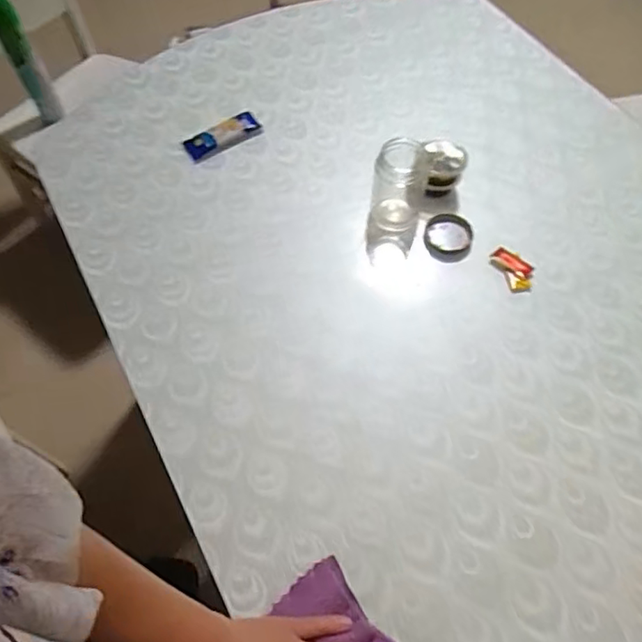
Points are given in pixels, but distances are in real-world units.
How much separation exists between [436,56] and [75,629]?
0.975 metres

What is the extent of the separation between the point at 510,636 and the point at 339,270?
0.460m

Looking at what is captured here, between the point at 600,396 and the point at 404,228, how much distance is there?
331 millimetres

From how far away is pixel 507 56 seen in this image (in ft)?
3.144

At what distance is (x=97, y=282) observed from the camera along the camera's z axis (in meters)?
0.748

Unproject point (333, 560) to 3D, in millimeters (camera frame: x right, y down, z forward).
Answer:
(12, 238, 551)

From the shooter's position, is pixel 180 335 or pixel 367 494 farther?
pixel 180 335

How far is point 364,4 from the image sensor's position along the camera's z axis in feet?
3.393

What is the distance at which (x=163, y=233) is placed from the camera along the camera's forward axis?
77.9cm

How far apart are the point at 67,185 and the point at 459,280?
57.9 centimetres

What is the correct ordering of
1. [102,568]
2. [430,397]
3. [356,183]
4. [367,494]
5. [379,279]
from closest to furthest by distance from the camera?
1. [102,568]
2. [367,494]
3. [430,397]
4. [379,279]
5. [356,183]

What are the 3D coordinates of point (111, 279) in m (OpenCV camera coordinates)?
(-0.281, -0.055, 0.743)

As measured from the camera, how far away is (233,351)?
2.235 feet

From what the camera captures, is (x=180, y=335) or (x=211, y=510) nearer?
(x=211, y=510)

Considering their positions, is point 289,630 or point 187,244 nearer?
point 289,630

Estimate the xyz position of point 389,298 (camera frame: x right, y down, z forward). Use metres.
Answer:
(0.091, -0.030, 0.736)

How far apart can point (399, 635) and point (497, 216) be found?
1.818 feet

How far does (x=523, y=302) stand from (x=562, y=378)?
0.112m

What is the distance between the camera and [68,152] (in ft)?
2.769

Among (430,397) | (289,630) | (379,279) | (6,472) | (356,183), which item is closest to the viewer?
(6,472)

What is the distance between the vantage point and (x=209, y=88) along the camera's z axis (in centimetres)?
94.5

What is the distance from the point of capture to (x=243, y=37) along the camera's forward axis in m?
0.951

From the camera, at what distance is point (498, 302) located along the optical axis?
2.347 feet
